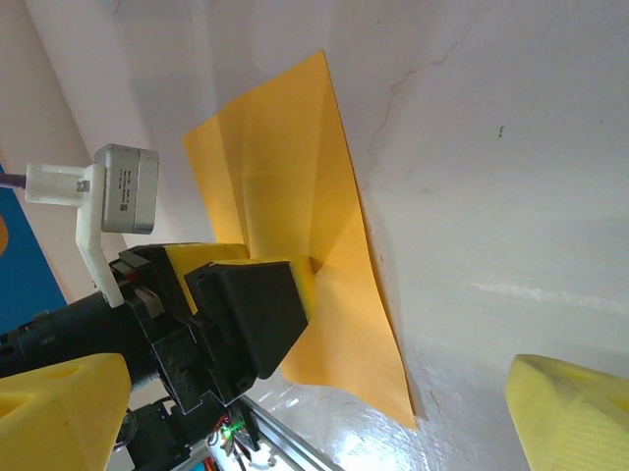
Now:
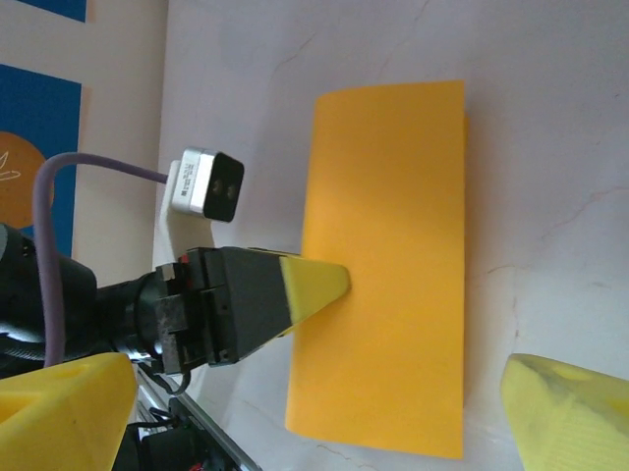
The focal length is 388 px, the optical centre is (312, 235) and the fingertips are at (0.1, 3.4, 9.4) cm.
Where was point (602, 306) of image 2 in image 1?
[437, 214]
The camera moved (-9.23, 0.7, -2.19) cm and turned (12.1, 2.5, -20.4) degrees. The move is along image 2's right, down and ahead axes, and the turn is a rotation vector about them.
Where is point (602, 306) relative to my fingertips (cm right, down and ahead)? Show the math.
Same point in image 1: (437, 214)
Lens distortion: small
With the camera's turn undone = (437, 214) rotated by (-12.1, -2.5, 20.4) degrees = (406, 337)
Shift in x = 406 - 602 = -196 px
Pixels from centre = 406 - 312 = 94 px
Depth = (focal length * move right - pixels from centre * move ahead) / shift = (388 * (-9.23) - 94 * (-2.19)) / (-196) = (-3581.24 - (-205.86)) / (-196) = -3375.38 / (-196) = 17.2 cm
Right of the camera ~ 13.1 cm
Down from the camera ~ 3.2 cm
Offset = (right, down, depth) - fingertips = (13.1, 3.2, 17.2) - (0.1, 3.4, 9.4) = (13.0, -0.2, 7.8) cm
Would the fingertips close on that exact spot? no
